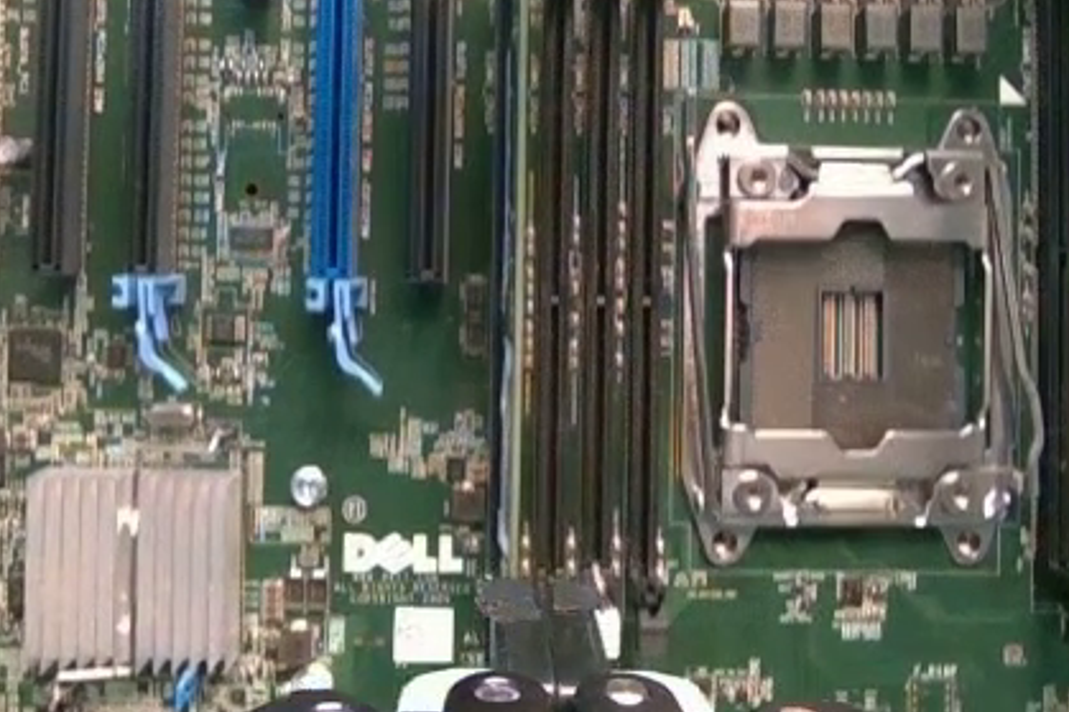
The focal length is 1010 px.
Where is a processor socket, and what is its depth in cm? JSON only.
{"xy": [850, 343], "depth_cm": 22.9}
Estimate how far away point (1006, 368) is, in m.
0.229
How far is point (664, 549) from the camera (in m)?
0.228
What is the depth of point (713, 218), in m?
0.229
